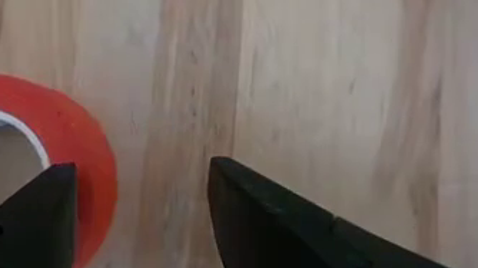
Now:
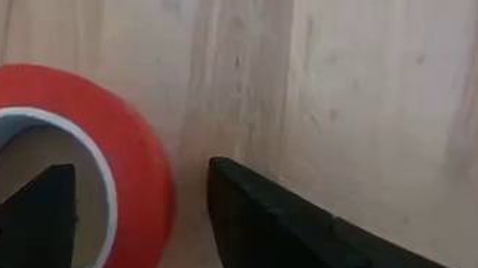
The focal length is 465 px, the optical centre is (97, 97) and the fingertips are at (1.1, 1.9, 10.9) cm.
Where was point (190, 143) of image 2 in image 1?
[152, 161]
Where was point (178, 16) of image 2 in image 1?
[141, 49]
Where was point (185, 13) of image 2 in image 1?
[147, 47]
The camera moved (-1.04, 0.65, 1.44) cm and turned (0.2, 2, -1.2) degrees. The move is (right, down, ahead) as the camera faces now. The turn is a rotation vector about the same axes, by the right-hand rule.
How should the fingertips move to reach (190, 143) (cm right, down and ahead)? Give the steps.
Same point in image 1: (152, 161)
Lens distortion: small
Without the rotation = (152, 161) rotated by (-0.2, -2, 1.2) degrees = (134, 163)
Parallax in x = 134 - 190 = -56 px
Pixels from centre = 134 - 97 = 37 px
Depth = (focal length * move right - pixels from centre * move ahead) / parallax = (465 * (-1.04) - 37 * 1.44) / (-56) = (-483.6 - 53.28) / (-56) = -536.88 / (-56) = 9.6 cm
Right of the camera = (x - centre x) * depth / focal length = (190 - 97) * 9.6 / 465 = 1.9 cm
Down from the camera = (y - centre y) * depth / focal length = (143 - 97) * 9.6 / 465 = 0.9 cm
Offset = (right, down, depth) - fingertips = (1.9, 0.9, 9.6) - (1.1, 1.9, 10.9) = (0.8, -1.0, -1.3) cm
Between the fingers? maybe
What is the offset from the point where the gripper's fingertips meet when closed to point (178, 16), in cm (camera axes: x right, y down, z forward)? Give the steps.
Same point in image 1: (141, 49)
Lens distortion: small
Without the rotation = (141, 49) rotated by (-0.2, -2, 1.2) degrees = (126, 52)
Parallax in x = 126 - 178 = -52 px
Pixels from centre = 126 - 97 = 29 px
Depth = (focal length * move right - pixels from centre * move ahead) / parallax = (465 * (-1.04) - 29 * 1.44) / (-52) = (-483.6 - 41.76) / (-52) = -525.36 / (-52) = 10.1 cm
Right of the camera = (x - centre x) * depth / focal length = (178 - 97) * 10.1 / 465 = 1.8 cm
Down from the camera = (y - centre y) * depth / focal length = (16 - 97) * 10.1 / 465 = -1.8 cm
Offset = (right, down, depth) - fingertips = (1.8, -1.8, 10.1) - (1.1, 1.9, 10.9) = (0.7, -3.7, -0.8) cm
Between the fingers? no
